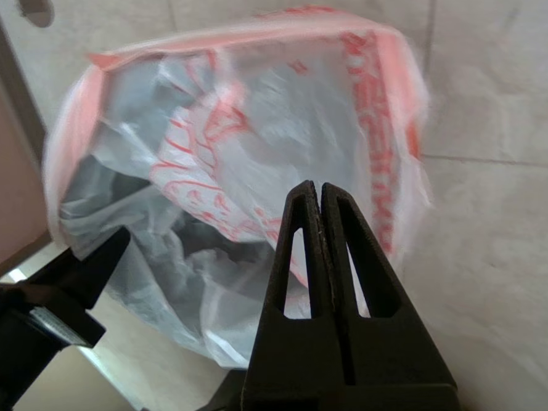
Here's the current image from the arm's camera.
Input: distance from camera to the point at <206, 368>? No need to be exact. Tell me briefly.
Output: The scene depth at the point at <206, 368> is 906 millimetres.
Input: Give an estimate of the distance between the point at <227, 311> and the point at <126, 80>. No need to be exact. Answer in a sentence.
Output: Going straight from the point at <227, 311> to the point at <126, 80> covers 187 millimetres.
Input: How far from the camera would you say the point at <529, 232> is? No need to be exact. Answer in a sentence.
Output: The distance between the lens and the point at <529, 232> is 455 millimetres.
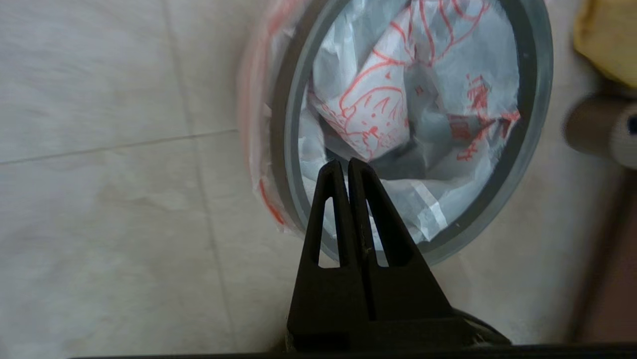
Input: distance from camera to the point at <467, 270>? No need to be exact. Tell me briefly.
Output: The scene depth at the point at <467, 270> is 827 millimetres.
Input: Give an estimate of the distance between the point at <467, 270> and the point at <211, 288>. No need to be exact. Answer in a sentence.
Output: Going straight from the point at <467, 270> to the point at <211, 288> covers 629 millimetres.
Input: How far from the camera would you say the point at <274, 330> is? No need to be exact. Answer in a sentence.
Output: The distance between the lens and the point at <274, 330> is 638 millimetres.
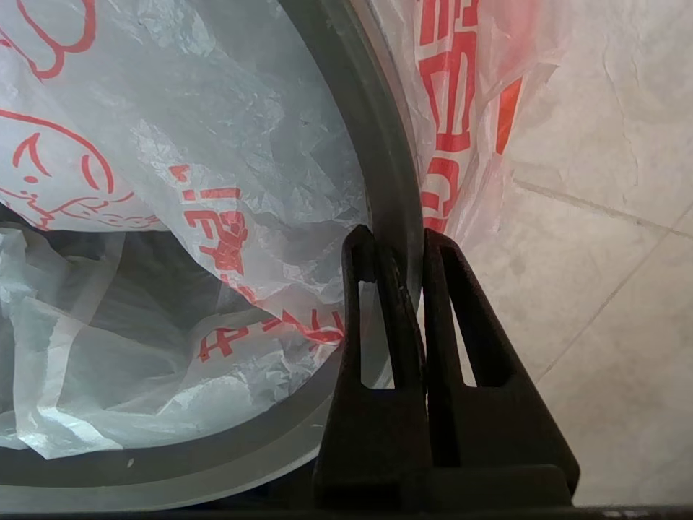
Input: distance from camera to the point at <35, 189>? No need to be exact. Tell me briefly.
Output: The scene depth at the point at <35, 189> is 166 millimetres.
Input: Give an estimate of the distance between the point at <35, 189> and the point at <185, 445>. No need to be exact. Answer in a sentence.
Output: Going straight from the point at <35, 189> to the point at <185, 445> covers 109 millimetres.
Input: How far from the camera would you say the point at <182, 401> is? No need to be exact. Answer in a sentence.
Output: The distance between the lens and the point at <182, 401> is 176 millimetres.
